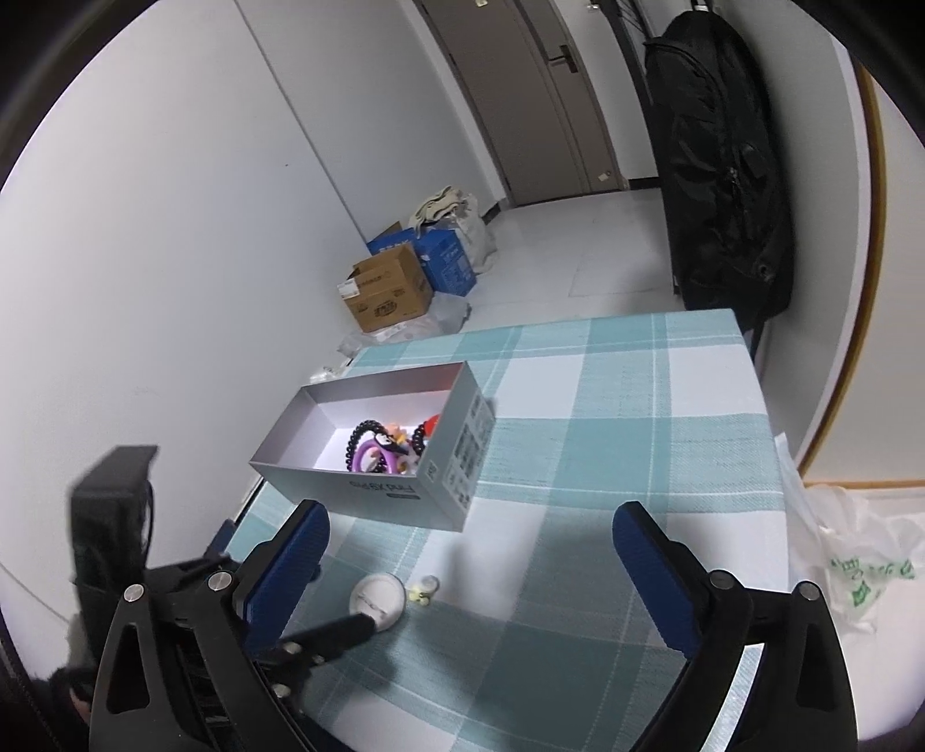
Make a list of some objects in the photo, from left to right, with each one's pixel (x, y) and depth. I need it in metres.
1. gray cardboard box: [302, 456]; 0.312 m
2. black beaded bracelet: [374, 427]; 0.279 m
3. brown cardboard box: [391, 287]; 1.129 m
4. purple hair tie: [391, 459]; 0.247 m
5. small yellow hair clip: [422, 593]; 0.190 m
6. blue box: [441, 256]; 1.320 m
7. white plastic bag: [447, 313]; 1.226 m

